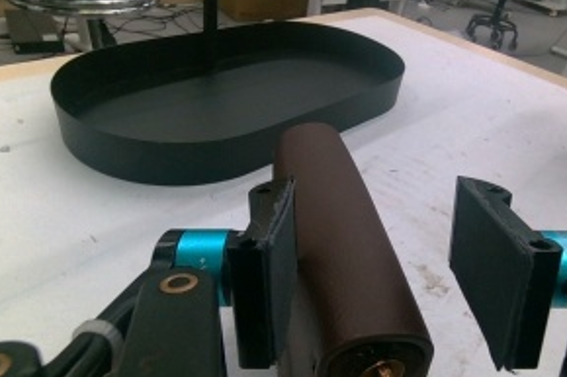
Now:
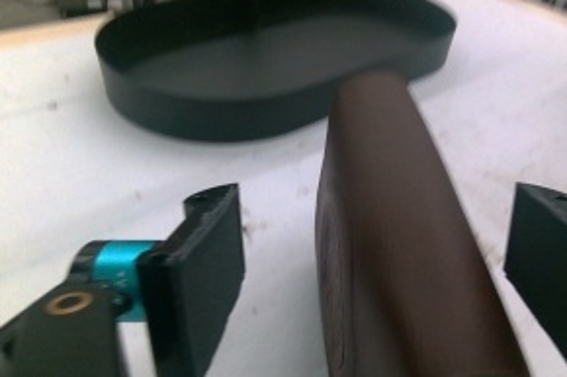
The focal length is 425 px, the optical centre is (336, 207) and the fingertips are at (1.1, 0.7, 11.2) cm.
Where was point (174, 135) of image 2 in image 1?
[131, 179]
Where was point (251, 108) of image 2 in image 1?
[207, 151]
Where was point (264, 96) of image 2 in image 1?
[220, 139]
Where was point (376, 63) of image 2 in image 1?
[330, 105]
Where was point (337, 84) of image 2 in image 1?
[282, 129]
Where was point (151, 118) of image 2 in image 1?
[107, 162]
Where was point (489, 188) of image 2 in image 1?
[437, 222]
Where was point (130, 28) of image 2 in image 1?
[86, 71]
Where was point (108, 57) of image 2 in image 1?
[64, 102]
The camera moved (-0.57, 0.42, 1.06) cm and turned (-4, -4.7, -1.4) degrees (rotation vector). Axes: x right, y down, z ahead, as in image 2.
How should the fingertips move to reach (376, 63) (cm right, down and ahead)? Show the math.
In image 1: (330, 105)
Lens distortion: small, but there's too little parallax to triangulate reliably
Estimated depth ≈ 28.6 cm
Right of the camera = (x - centre x) * depth / focal length = (376 - 336) * 28.6 / 425 = 2.7 cm
Down from the camera = (y - centre y) * depth / focal length = (63 - 207) * 28.6 / 425 = -9.7 cm
Offset = (right, down, depth) - fingertips = (2.7, -9.7, 28.6) - (1.1, 0.7, 11.2) = (1.6, -10.4, 17.4) cm
Between the fingers? no
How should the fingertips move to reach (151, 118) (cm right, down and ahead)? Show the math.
In image 1: (107, 162)
Lens distortion: small, but there's too little parallax to triangulate reliably
Estimated depth ≈ 23.4 cm
Right of the camera ≈ -10.3 cm
Down from the camera ≈ -5.0 cm
Offset = (right, down, depth) - fingertips = (-10.3, -5.0, 23.4) - (1.1, 0.7, 11.2) = (-11.4, -5.7, 12.2) cm
Between the fingers? no
